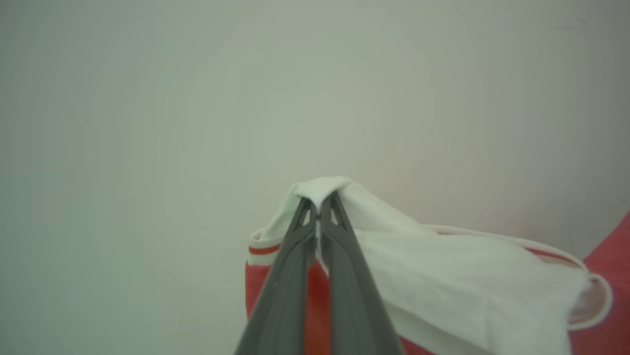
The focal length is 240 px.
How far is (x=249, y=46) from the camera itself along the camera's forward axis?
297 millimetres

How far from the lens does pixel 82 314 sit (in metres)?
0.226

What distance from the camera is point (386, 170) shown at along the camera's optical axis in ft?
1.226

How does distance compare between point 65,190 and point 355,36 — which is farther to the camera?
point 355,36

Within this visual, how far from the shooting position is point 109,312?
0.763 ft

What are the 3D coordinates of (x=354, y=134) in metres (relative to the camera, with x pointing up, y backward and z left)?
(0.078, -0.346, -0.057)

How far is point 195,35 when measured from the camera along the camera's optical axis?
27.9 centimetres

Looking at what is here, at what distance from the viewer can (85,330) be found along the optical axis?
0.748ft

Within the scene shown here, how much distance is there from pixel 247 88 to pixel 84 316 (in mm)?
305

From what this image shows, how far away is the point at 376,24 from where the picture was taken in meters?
0.328

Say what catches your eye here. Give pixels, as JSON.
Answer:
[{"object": "garment", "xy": [442, 276]}]

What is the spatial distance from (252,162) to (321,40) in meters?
0.188

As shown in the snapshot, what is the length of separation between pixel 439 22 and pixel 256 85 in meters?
0.285

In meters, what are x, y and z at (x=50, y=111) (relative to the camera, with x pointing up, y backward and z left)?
(0.078, -0.225, 0.267)

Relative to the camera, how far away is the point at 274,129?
317 millimetres

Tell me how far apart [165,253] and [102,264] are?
5.9 centimetres

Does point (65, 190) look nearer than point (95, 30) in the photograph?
Yes
